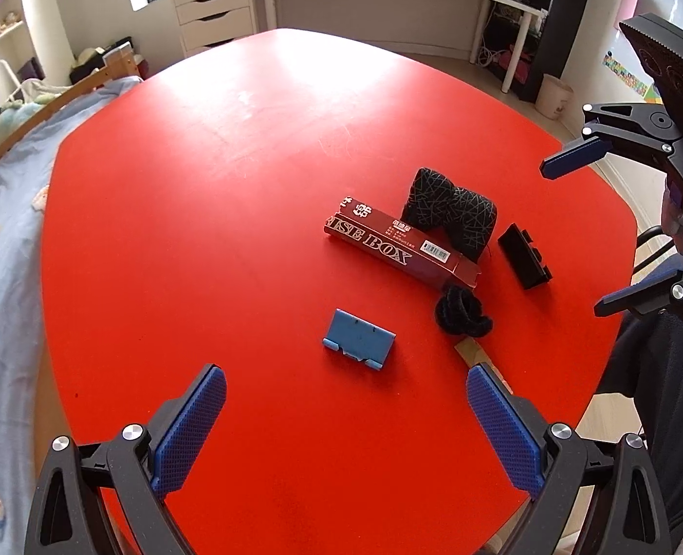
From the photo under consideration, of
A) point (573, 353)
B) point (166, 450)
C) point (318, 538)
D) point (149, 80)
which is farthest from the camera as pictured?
point (149, 80)

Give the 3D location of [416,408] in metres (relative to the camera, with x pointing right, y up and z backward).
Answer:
(0.037, -0.064, -0.134)

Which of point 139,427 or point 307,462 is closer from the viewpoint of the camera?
point 139,427

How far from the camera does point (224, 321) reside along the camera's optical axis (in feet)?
0.520

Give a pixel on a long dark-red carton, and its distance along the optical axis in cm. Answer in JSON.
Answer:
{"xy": [401, 249], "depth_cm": 16.5}

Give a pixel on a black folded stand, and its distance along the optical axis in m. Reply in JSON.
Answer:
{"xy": [524, 256], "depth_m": 0.164}

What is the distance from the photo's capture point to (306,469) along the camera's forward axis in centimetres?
12.0

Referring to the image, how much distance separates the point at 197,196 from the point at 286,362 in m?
0.148

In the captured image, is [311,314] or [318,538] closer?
[318,538]

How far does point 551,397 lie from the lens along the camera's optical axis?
131 mm

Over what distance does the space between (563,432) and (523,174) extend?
0.235 m

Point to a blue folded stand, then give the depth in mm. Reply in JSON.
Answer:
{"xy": [358, 341], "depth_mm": 143}

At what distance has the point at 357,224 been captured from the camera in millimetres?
173

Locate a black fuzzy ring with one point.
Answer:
(463, 314)

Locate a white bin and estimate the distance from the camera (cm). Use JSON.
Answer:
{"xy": [555, 95], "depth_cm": 108.7}

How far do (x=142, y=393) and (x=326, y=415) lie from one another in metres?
0.108

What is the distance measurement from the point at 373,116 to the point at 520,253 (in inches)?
7.40

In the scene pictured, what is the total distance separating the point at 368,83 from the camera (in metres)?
0.299

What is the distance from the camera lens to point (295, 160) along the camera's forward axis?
8.81 inches

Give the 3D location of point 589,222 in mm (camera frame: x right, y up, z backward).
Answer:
(221, 51, -197)

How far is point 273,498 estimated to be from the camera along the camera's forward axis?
0.368 ft

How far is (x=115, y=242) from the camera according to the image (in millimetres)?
190

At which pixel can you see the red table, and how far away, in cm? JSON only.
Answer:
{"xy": [245, 199], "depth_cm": 20.4}
